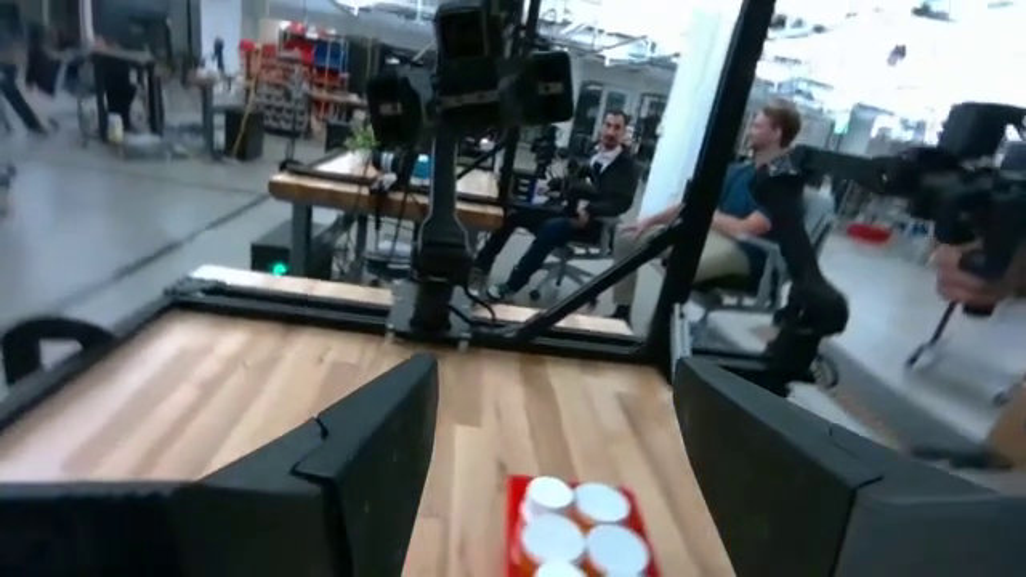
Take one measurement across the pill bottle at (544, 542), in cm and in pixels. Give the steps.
Physical size ≈ 4.8 cm
Edges: (517, 550), (580, 534)
Size in the image = √((580 - 517)² + (550 - 534)²) = 65 px
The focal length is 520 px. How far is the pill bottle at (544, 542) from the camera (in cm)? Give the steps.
Distance from the camera = focal length · physical size / size in the image = 520 · 4.8 / 65 = 38.4 cm
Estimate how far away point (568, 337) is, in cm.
85.1
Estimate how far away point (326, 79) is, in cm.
462.4
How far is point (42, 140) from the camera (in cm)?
471.0
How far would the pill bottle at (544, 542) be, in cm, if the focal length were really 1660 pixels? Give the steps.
Distance from the camera = focal length · physical size / size in the image = 1660 · 4.8 / 65 = 122.6 cm
